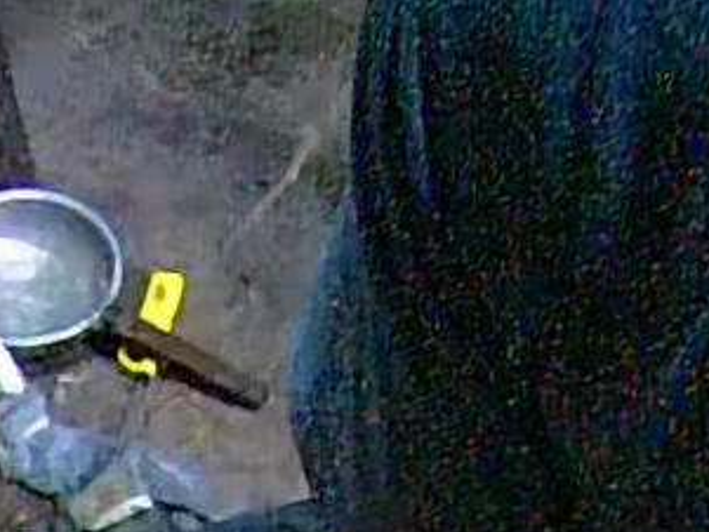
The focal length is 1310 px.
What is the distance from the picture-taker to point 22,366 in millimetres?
1265

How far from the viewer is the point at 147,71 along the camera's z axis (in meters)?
1.585

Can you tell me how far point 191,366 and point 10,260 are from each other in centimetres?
23.2

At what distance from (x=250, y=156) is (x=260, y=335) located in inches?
10.07

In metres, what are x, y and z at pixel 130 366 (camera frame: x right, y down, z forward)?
(-0.223, 0.099, 1.291)

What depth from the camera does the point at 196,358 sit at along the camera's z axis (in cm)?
132.0

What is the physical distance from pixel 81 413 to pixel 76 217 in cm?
24.4

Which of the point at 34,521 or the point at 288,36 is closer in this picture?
the point at 34,521

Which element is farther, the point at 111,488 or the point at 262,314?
the point at 262,314

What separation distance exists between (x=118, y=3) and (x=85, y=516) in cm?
61.5

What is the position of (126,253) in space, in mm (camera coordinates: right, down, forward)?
(-250, -14, 1419)

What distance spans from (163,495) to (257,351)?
0.663ft

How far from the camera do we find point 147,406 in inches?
49.57

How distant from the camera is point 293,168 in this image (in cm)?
146.6

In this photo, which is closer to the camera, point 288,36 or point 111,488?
point 111,488

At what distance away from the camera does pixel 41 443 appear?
1.212 metres

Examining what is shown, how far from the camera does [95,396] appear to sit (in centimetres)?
125.8

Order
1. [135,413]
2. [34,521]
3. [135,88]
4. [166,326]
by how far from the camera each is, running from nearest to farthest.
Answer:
1. [34,521]
2. [135,413]
3. [166,326]
4. [135,88]

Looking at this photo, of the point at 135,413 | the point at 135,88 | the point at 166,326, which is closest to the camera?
the point at 135,413

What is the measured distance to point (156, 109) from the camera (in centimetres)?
161.5

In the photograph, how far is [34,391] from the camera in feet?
4.109

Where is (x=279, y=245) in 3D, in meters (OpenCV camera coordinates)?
(-0.086, -0.022, 1.477)

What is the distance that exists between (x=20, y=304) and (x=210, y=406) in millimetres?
263
